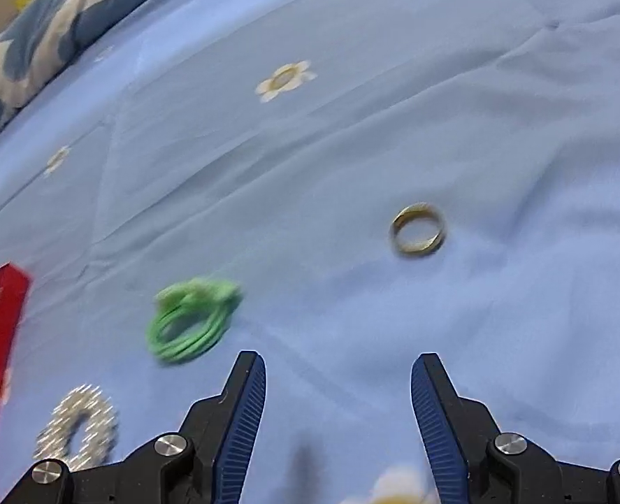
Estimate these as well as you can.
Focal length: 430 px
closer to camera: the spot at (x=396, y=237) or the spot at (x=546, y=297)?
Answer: It looks like the spot at (x=546, y=297) is nearer.
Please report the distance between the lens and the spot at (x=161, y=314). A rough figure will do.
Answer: Approximately 214 millimetres.
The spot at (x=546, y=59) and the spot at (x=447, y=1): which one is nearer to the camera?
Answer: The spot at (x=546, y=59) is nearer.
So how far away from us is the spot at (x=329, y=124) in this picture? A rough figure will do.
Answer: It's roughly 259 millimetres from the lens.
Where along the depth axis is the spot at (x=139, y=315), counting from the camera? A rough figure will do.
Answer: It's roughly 242 millimetres from the lens.
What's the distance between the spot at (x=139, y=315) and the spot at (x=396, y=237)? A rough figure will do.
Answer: About 157 millimetres.
